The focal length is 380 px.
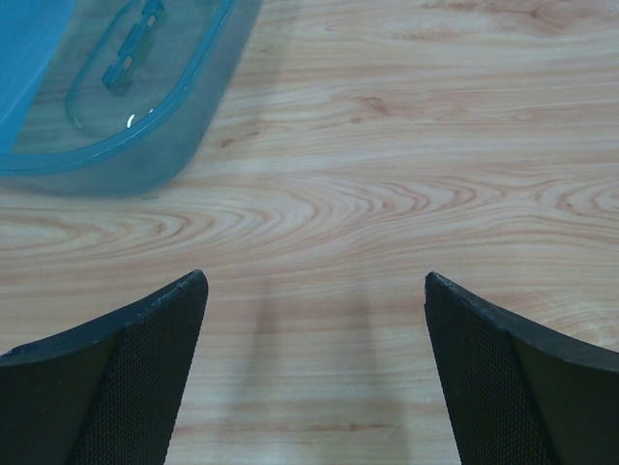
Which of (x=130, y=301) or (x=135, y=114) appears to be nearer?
(x=130, y=301)

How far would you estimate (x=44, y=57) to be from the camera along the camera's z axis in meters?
0.341

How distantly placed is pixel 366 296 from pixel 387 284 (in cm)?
1.4

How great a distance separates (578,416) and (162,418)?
0.341 feet

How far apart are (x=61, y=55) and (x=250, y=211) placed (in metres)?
0.259

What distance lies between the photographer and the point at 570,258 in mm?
212

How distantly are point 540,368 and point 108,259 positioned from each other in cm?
24.7

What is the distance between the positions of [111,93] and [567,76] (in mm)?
356

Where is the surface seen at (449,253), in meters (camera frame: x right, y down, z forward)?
(0.078, 0.011, 0.222)

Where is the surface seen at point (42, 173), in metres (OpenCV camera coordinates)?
(-0.130, -0.029, 0.177)

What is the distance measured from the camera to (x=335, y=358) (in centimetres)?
20.2

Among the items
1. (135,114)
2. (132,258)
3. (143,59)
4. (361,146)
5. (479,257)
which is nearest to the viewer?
(479,257)

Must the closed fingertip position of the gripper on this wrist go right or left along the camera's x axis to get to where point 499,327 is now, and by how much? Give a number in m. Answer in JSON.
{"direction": "right", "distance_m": 0.047}

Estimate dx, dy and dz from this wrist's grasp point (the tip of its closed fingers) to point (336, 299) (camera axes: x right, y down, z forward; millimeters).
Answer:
(13, 16, 67)

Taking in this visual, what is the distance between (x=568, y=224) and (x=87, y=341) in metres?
0.245

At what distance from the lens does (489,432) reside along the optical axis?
0.093m

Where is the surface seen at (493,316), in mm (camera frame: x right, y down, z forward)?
(48, 22, 102)

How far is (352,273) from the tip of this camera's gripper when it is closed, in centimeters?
7.7

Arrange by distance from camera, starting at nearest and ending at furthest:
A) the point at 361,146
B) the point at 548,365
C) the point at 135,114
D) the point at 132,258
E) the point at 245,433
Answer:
the point at 548,365 → the point at 245,433 → the point at 132,258 → the point at 361,146 → the point at 135,114

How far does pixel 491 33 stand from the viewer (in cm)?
29.9

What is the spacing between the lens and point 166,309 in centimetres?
11.2

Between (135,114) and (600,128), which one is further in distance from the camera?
(135,114)

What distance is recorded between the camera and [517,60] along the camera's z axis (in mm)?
283

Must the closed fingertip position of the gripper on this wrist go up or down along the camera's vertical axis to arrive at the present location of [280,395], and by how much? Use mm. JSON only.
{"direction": "down", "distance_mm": 63}

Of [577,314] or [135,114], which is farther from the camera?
[135,114]

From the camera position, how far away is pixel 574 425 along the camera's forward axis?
0.208 feet

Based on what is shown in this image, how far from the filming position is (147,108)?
300 millimetres
